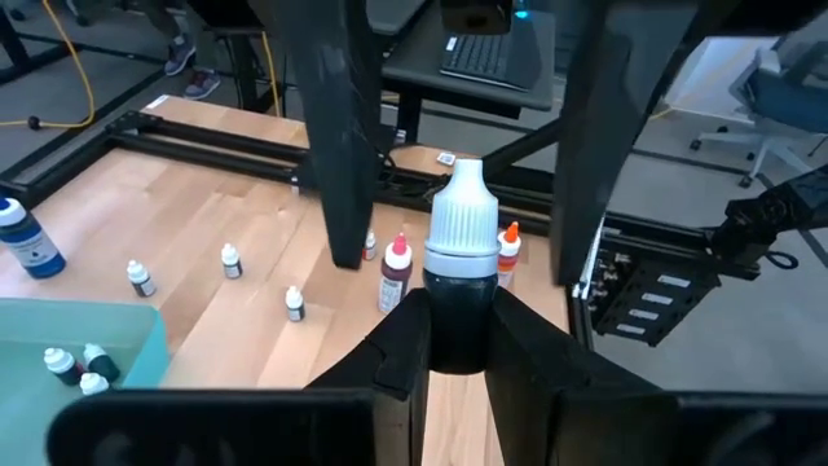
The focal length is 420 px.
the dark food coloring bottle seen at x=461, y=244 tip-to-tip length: 2.1 in.
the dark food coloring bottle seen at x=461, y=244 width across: 0.7 in.
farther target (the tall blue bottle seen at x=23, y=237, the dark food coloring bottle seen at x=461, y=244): The tall blue bottle.
